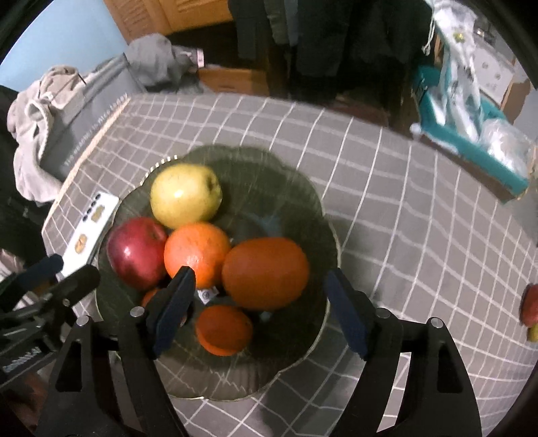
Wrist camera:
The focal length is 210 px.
To place the plate at (268, 199) at the red apple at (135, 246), the robot would have to move it horizontally to the left in the image.
For horizontal centring in the image, the white phone has to move to the right.
Against the fruit at (264, 272), in depth from the camera, the plate at (268, 199) is farther.
For the plate at (268, 199) versus the fruit at (264, 272) in the camera frame, the vertical direction is up.
The displacement taking the red apple at (135, 246) to the fruit at (264, 272), expressed in the camera's left/right, up/down and forward/back, is 113 mm right, 11 mm down and 24 mm back.
Pushing the fruit at (264, 272) to the white phone moves it, in depth from the camera, farther
